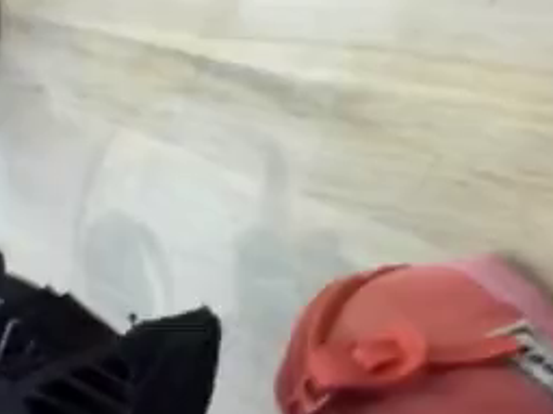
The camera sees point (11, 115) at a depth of 55 centimeters.
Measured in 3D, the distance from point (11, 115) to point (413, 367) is 42 centimeters.
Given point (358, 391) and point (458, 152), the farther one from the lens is point (458, 152).
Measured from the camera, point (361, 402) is 19 centimeters away.
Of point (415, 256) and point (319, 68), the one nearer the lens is point (415, 256).
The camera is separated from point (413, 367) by 19 centimeters.
